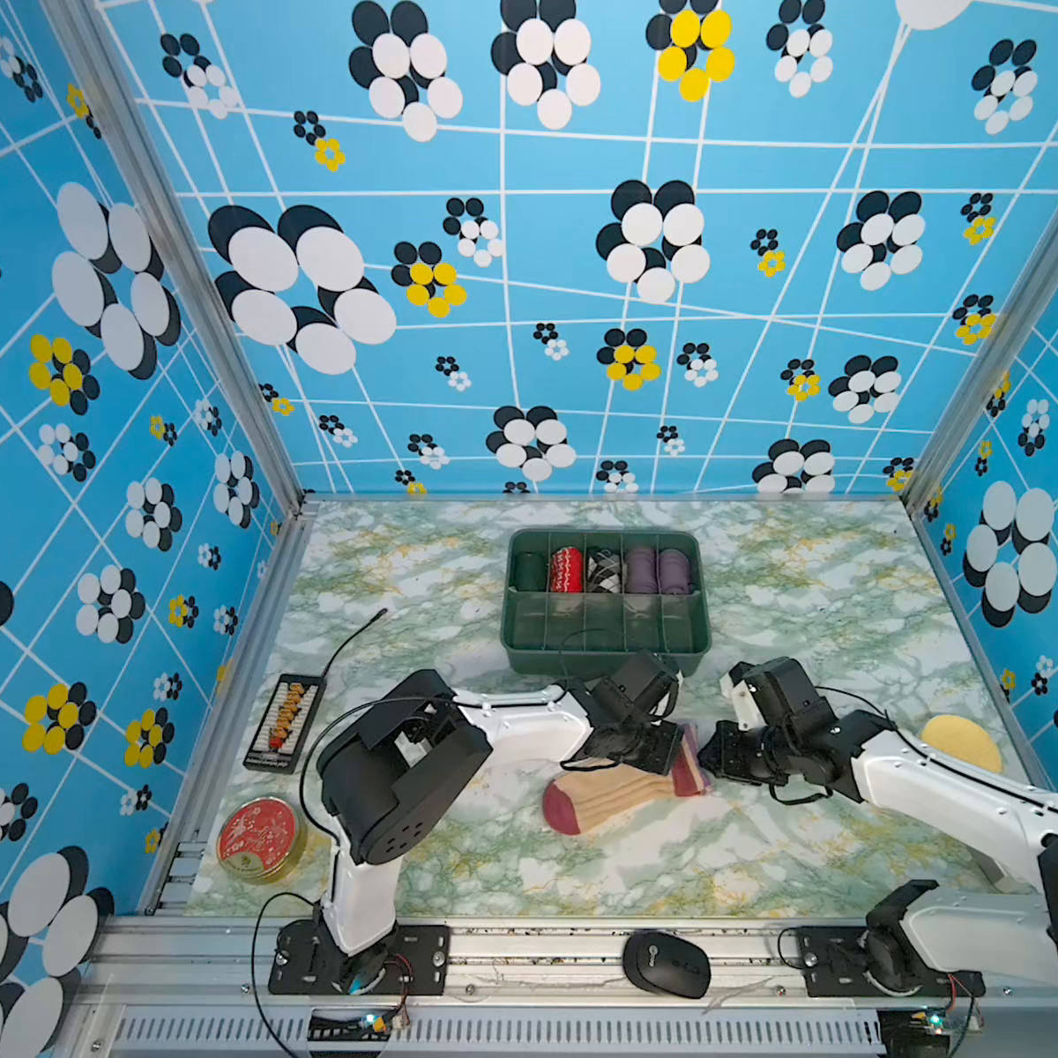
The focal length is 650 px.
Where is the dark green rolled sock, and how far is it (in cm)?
(530, 567), 105.7 cm
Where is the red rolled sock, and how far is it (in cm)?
(568, 563), 105.4 cm
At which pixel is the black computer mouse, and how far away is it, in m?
(661, 961), 0.729 m
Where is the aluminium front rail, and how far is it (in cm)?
(510, 984), 73.7 cm
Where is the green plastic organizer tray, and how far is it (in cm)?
(643, 634), 104.4 cm
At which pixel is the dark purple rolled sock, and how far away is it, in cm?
(674, 566), 104.2 cm
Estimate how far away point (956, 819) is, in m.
0.53
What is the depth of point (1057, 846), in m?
0.45
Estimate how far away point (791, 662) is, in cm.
70.7
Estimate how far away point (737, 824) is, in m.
0.85
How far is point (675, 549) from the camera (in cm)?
105.7
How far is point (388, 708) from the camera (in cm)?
51.9
